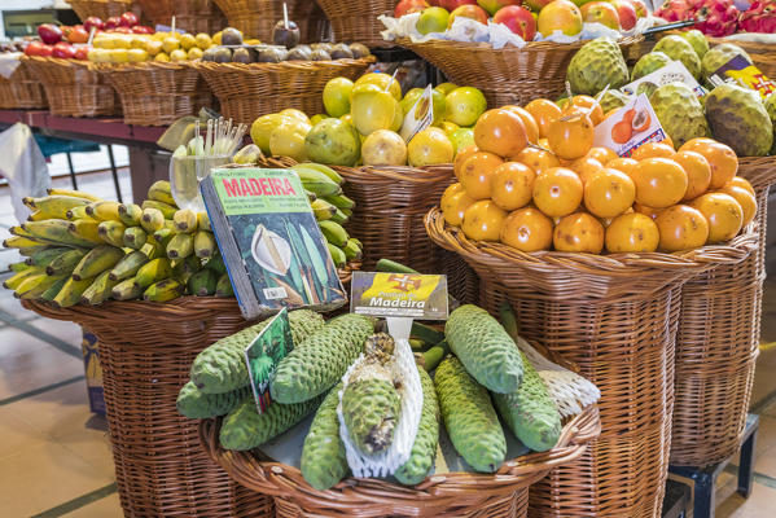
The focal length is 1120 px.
I'd like to know which is nearer the camera: the custard apple seen at (740, 119) or the large woven basket seen at (505, 67).
=> The custard apple.
Longest side of the custard apple seen at (740, 119) — how long?
=> About 0.13 meters.
Verify: width of the custard apple seen at (740, 119) > 0.15 meters? Answer yes or no.
=> No.
